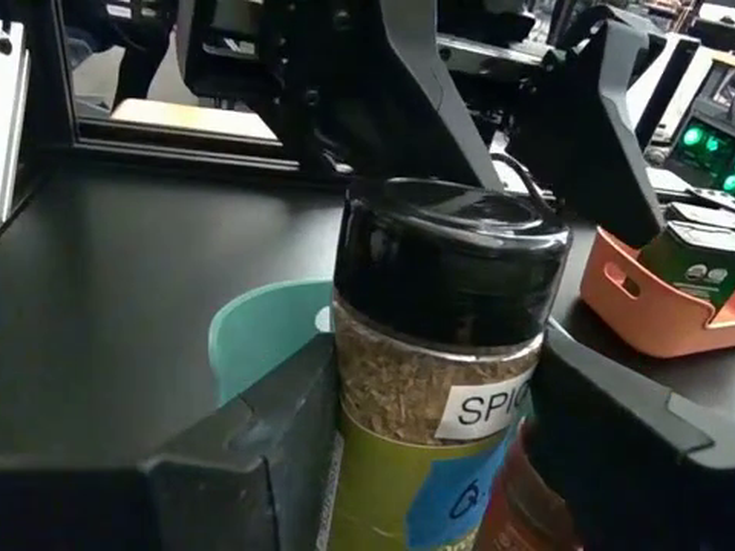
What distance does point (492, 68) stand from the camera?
0.180m

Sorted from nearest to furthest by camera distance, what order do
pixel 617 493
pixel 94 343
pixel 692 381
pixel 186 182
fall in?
pixel 617 493
pixel 94 343
pixel 692 381
pixel 186 182

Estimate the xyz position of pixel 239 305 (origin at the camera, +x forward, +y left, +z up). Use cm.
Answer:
(19.2, 4.9, -1.1)

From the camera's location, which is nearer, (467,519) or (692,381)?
(467,519)

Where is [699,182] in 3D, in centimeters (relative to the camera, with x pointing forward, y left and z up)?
(309.4, -210.9, 58.9)

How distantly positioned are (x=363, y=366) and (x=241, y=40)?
0.107 m

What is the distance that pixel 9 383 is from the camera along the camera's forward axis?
238 mm

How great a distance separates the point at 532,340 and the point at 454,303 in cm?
1.9

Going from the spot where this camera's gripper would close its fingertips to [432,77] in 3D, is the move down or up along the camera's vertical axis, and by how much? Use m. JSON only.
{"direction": "up", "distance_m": 0.070}

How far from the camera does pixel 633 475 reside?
6.7 cm

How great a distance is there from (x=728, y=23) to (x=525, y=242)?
13.983 feet

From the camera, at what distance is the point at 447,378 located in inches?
3.45

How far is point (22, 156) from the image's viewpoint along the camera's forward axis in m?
0.407

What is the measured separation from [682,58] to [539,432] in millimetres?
3520

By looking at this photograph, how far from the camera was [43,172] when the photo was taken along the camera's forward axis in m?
0.396

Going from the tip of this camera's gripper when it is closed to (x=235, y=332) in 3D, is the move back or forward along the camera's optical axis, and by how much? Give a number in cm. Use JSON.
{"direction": "forward", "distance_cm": 8.3}

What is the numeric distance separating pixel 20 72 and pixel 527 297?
41.2 centimetres

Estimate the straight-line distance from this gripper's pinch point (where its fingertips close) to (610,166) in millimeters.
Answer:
102

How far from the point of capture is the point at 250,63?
14.8 centimetres

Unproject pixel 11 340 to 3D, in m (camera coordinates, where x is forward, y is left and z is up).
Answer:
(0.260, 0.183, -0.034)

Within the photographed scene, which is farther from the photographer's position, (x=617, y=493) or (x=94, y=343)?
(x=94, y=343)

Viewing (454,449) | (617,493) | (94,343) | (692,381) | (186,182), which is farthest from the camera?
(186,182)

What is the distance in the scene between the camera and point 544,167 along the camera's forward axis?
0.188 metres

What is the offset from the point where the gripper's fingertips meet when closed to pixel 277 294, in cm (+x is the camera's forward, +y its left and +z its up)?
(9.9, 5.0, 1.1)

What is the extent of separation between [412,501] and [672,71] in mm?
3499

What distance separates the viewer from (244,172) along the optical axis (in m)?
0.444

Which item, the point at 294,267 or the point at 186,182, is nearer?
the point at 294,267
